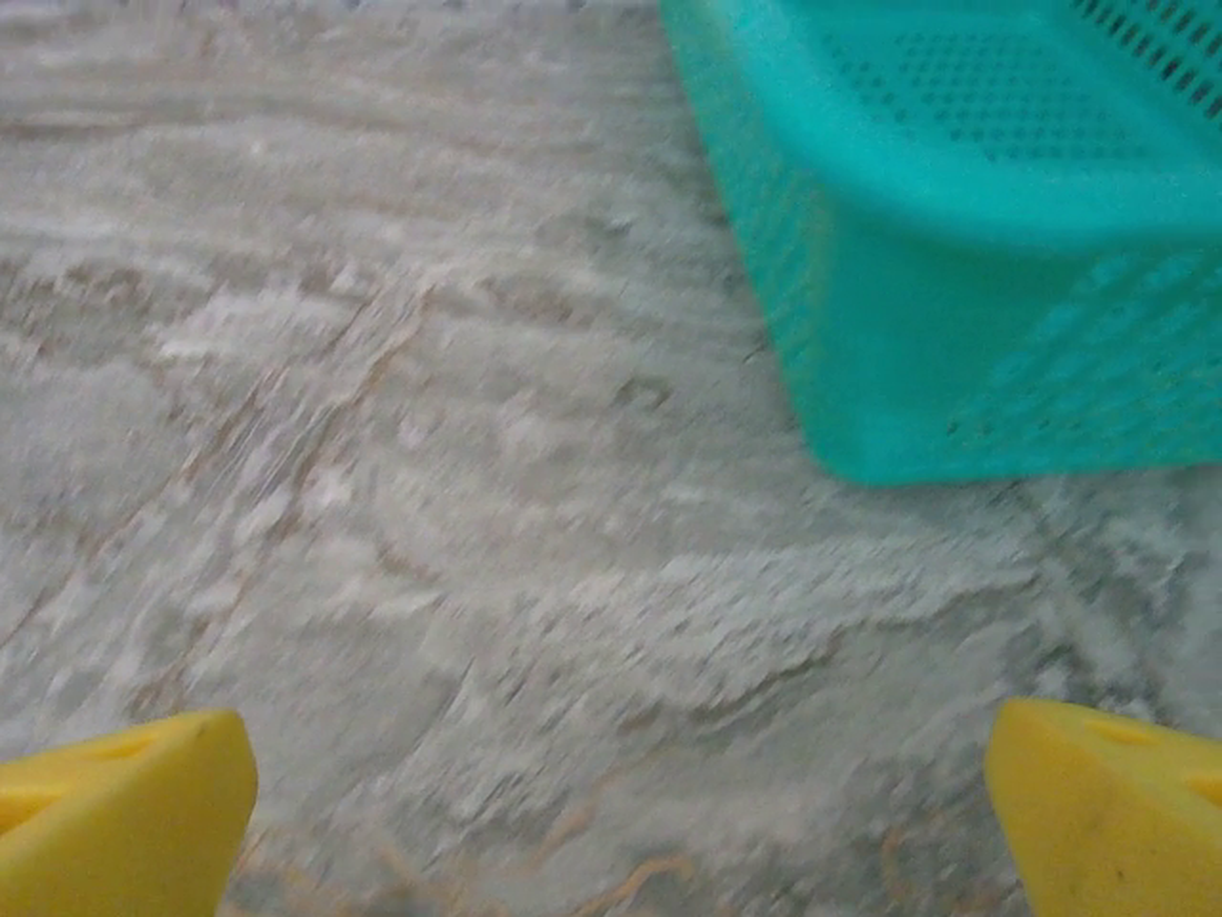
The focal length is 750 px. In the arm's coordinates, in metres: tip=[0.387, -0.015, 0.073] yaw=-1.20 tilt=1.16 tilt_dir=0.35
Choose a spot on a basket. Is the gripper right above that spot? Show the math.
Basket: pixel (993, 287)
Where the gripper would land: (611, 851)
Gap right in the image ≈ 0.058 m
Gap up in the image ≈ 0.062 m
Image right, in the arm's axes = (cos(yaw), sin(yaw)) = (cos(-1.20), sin(-1.20)) = (0.362, -0.932)
Image up, in the arm's axes = (-sin(yaw), cos(yaw)) = (0.932, 0.362)
Move = gap right · image right + gap up · image up = 0.058 · (0.362, -0.932) + 0.062 · (0.932, 0.362) = (0.079, -0.032) m
New position = tip + move = (0.387, -0.015) + (0.079, -0.032) = (0.466, -0.047) m
Distance to move = √(0.079² + (-0.032)²) = 0.085 m
Lined up (within 0.02 m)? 0.085 ≥ 0.02, so no
